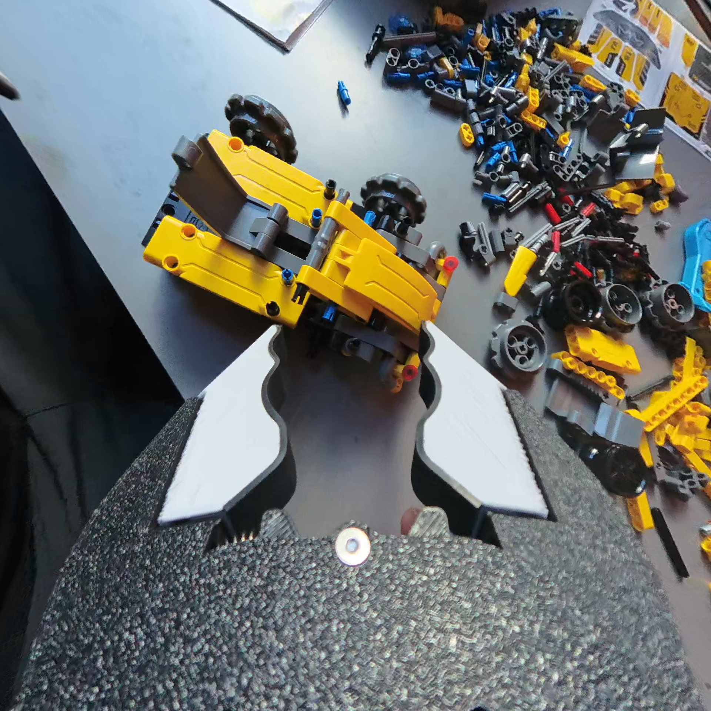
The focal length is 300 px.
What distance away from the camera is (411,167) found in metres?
0.205

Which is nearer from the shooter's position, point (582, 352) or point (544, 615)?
point (544, 615)

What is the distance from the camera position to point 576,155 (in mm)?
229

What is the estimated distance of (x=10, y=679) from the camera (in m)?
0.179

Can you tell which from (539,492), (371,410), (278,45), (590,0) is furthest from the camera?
(590,0)

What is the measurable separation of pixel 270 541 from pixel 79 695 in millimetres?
27

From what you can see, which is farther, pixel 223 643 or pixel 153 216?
pixel 153 216

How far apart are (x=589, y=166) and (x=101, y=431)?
0.436m

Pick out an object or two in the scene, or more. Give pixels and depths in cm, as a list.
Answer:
- part-built yellow-and-black vehicle model (292, 246): 14.7 cm
- printed sheet (654, 65): 27.7 cm

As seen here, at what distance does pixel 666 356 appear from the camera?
9.00 inches

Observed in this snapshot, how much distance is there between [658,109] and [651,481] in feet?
0.920

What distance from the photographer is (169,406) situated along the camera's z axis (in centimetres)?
28.9

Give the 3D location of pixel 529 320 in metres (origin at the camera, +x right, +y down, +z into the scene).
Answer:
(0.119, -0.024, 0.203)

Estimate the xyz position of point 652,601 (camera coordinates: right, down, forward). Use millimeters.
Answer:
(48, 40, 49)

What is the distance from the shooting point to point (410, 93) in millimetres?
214

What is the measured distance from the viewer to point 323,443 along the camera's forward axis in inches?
6.53

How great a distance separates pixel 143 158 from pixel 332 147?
11.0cm

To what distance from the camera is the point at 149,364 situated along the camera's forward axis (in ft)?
0.949
